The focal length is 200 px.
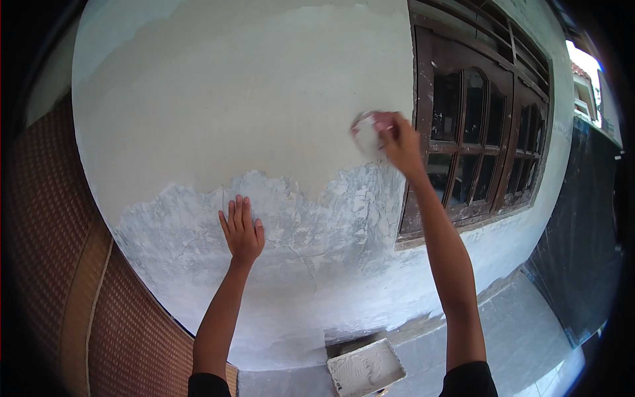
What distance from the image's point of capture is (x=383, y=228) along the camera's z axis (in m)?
0.533

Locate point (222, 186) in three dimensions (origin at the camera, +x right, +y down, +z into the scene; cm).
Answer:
(-20.2, -3.6, 40.2)

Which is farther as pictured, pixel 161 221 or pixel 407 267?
pixel 407 267

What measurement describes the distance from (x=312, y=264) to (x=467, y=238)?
0.629m

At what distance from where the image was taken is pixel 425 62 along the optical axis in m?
0.354

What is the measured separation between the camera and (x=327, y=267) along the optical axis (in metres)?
0.573

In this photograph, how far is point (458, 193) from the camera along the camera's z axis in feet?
9.275

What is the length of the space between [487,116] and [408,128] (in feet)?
1.410

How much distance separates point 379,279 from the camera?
65.0cm

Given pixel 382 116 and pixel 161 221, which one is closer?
pixel 382 116

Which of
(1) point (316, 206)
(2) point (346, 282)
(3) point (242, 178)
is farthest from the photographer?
(2) point (346, 282)

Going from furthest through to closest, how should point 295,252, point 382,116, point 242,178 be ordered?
1. point 295,252
2. point 242,178
3. point 382,116

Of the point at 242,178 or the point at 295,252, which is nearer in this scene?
the point at 242,178

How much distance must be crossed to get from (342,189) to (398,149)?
162mm

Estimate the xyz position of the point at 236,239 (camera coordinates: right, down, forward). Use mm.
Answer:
(-189, 83, 444)

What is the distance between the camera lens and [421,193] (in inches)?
12.80

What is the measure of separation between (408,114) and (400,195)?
205 millimetres

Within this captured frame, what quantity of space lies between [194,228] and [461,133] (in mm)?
780

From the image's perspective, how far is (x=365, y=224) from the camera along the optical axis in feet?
1.690

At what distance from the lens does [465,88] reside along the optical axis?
0.391 metres

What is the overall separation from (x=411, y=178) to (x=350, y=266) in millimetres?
351

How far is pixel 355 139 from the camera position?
1.295 ft

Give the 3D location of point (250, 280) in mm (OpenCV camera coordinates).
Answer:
(-201, 233, 560)
